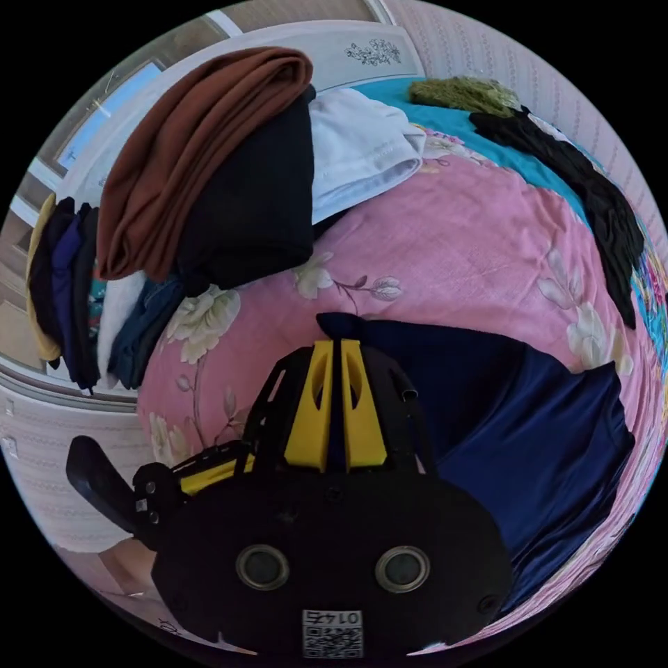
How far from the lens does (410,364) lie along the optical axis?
0.13 meters

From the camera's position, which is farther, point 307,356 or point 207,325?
point 207,325

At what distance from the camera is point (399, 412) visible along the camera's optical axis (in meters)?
0.07

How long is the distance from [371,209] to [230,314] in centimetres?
19.0

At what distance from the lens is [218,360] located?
0.624 feet

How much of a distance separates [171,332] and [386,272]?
0.29 meters

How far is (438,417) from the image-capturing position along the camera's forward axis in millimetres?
115

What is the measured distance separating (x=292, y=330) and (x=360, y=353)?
0.282ft

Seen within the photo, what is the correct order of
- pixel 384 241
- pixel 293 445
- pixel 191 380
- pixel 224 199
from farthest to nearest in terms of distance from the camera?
pixel 191 380 > pixel 384 241 > pixel 224 199 > pixel 293 445

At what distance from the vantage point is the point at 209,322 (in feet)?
0.69

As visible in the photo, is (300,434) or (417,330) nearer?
(300,434)

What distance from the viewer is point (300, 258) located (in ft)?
0.41

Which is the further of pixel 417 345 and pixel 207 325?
pixel 207 325

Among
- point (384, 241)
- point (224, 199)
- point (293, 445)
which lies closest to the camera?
point (293, 445)

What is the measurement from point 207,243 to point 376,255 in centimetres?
13.4

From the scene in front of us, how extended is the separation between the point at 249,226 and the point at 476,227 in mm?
189

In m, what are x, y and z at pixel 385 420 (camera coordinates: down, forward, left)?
(0.030, 0.069, -0.021)

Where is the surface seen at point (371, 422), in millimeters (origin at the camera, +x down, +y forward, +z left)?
(31, 70, -15)

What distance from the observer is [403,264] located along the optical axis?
0.491ft

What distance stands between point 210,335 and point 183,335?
0.196 feet

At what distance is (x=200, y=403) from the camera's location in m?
0.18

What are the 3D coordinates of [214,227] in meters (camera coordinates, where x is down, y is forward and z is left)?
(-0.072, 0.099, 0.075)

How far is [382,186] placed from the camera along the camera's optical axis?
0.433 feet
